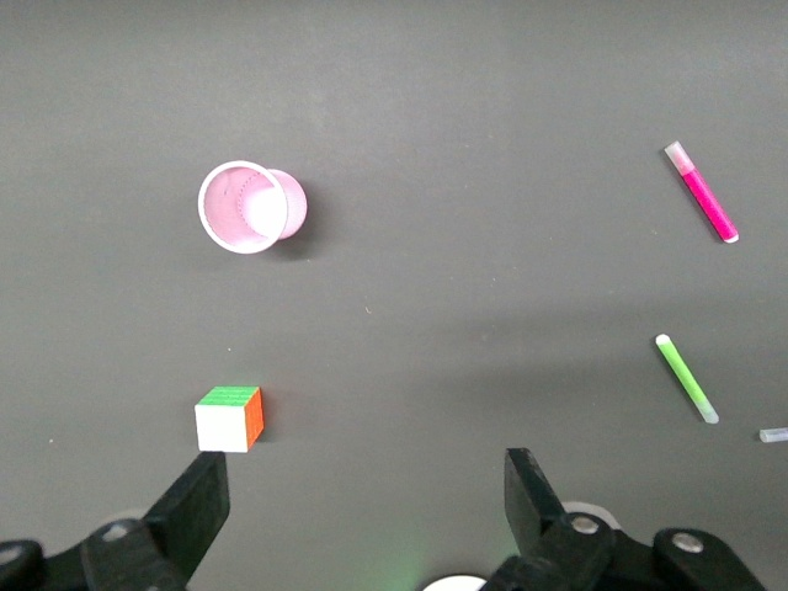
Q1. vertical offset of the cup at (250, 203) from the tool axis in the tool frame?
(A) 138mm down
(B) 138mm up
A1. B

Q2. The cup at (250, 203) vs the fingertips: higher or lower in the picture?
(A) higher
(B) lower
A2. A

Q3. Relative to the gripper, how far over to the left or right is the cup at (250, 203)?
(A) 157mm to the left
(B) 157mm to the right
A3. A

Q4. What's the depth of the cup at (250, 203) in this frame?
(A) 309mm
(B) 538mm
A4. B

